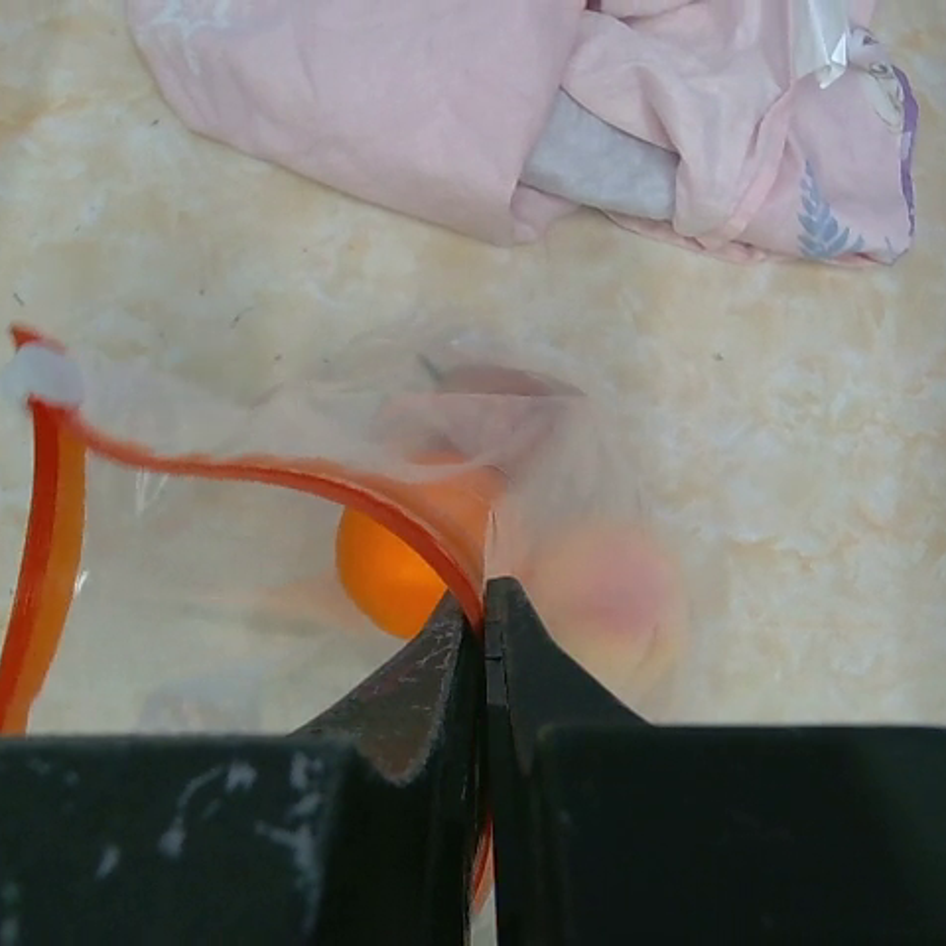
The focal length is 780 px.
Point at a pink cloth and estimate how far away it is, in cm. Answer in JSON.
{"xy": [412, 107], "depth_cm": 34.6}
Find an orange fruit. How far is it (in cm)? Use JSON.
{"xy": [391, 582], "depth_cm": 27.1}
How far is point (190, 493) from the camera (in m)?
0.365
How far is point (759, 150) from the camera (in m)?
0.370
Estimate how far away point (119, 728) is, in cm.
34.9
